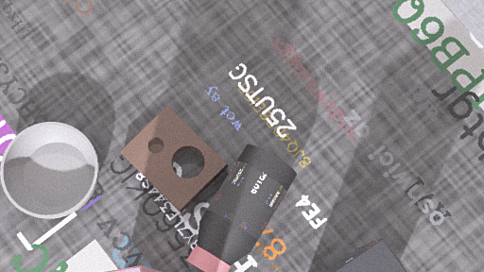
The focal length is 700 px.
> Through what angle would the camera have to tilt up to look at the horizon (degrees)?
about 77 deg
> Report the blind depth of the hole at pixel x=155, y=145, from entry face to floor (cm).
about 0.5cm
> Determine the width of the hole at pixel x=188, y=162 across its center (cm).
about 2.5cm
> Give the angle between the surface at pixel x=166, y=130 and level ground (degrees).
about 0 deg
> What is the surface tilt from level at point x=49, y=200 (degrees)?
about 1 deg
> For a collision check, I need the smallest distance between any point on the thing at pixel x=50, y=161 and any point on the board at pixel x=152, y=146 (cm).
about 1.7cm
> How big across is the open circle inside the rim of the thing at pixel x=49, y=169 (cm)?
about 6.9cm
